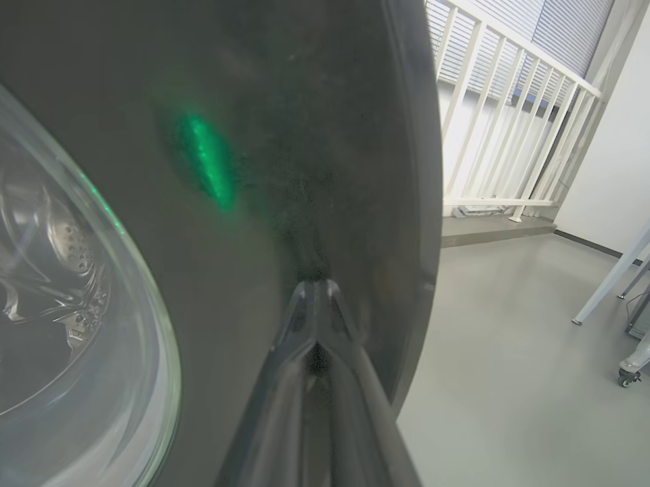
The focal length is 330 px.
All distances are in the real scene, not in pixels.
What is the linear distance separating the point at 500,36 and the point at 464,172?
22.53 inches

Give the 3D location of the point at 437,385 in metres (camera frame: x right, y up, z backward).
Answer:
(0.278, -0.353, -0.830)

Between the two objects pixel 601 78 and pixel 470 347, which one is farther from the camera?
pixel 601 78

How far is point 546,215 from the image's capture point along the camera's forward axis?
6.768 feet

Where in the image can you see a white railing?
[492, 101]

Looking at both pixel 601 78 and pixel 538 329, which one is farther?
pixel 601 78

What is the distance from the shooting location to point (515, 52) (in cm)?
134.7

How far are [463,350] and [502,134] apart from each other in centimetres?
112.8

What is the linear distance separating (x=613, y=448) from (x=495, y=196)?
4.252ft

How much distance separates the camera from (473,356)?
37.35 inches

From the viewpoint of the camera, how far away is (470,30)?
1212 mm

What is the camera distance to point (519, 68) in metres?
1.39

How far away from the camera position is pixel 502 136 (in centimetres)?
159.0

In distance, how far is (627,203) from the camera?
1.75m

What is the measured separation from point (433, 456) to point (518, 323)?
65.8 cm

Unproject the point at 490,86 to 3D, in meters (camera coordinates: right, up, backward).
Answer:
(0.698, 0.665, -1.382)

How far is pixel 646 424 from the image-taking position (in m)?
0.81

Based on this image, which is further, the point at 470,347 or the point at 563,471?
the point at 470,347
